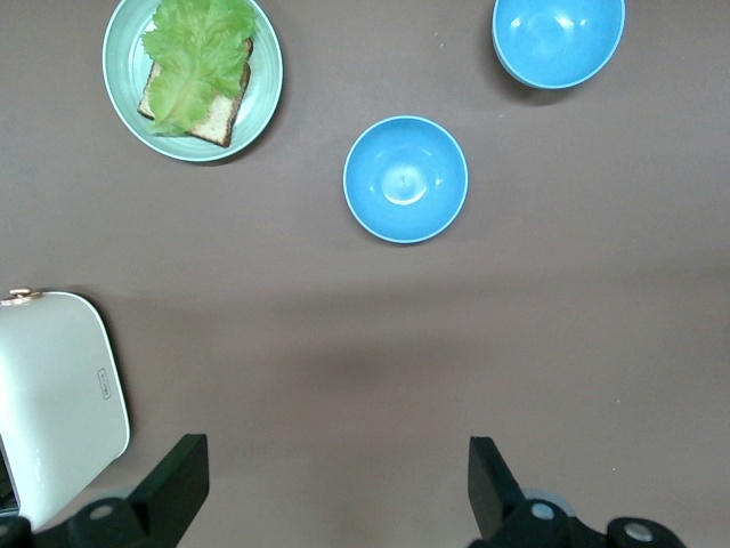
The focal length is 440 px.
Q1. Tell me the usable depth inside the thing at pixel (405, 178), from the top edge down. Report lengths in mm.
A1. 37mm

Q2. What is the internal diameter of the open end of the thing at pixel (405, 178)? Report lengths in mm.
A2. 121mm

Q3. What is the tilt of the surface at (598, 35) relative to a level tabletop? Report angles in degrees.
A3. 53 degrees

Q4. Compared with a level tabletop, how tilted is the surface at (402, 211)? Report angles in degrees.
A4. 16 degrees

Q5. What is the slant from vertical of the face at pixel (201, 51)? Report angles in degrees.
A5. 81 degrees

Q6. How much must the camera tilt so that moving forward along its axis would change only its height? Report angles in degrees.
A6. 10 degrees

